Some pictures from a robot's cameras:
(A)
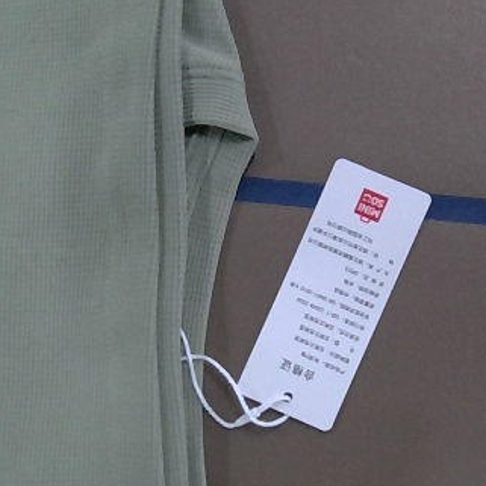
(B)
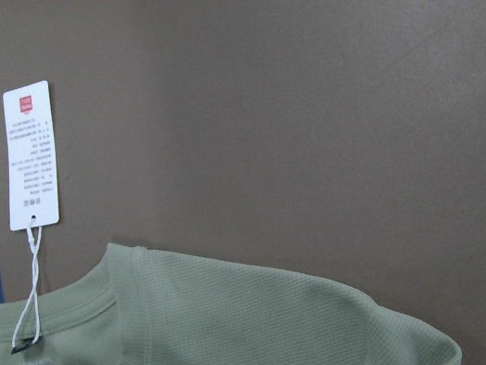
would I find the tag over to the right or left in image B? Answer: left
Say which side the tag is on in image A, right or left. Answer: right
